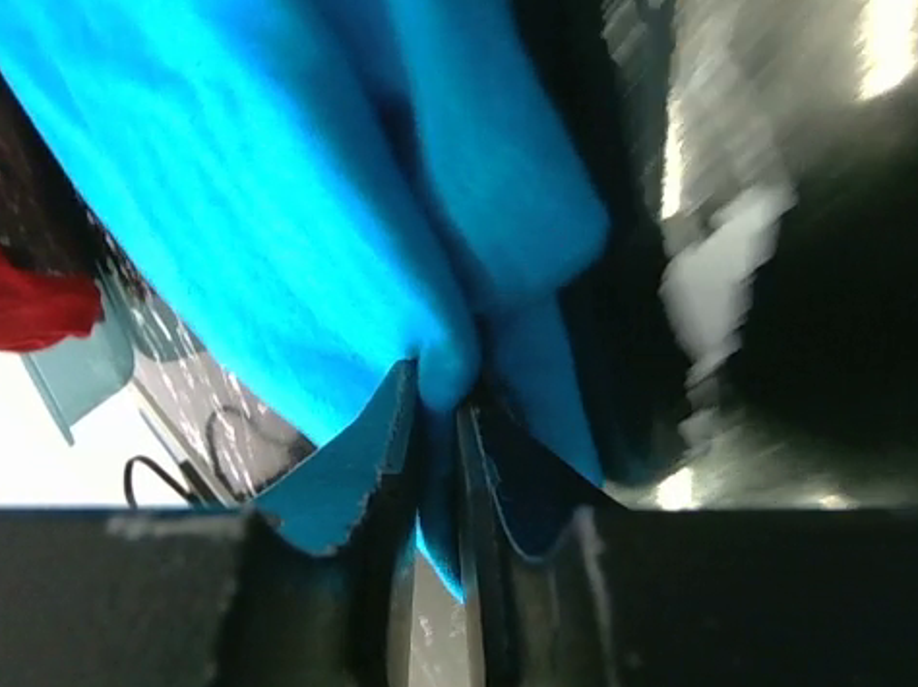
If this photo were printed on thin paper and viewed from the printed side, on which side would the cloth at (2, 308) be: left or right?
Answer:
left
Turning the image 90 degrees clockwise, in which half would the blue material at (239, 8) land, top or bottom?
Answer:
top
